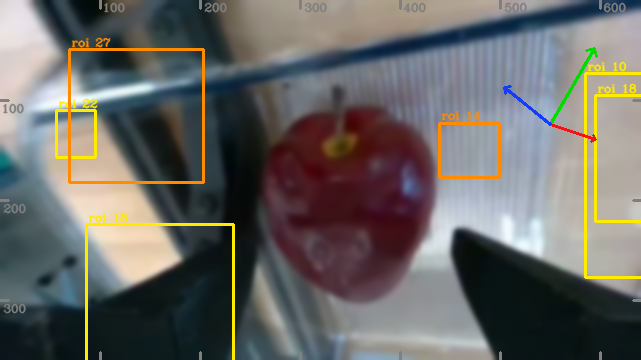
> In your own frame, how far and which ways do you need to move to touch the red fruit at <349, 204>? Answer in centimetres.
In the tool frame, the red fruit at <349, 204> is offset from the fingertips by 0 cm left, 1 cm up and 1 cm forward.
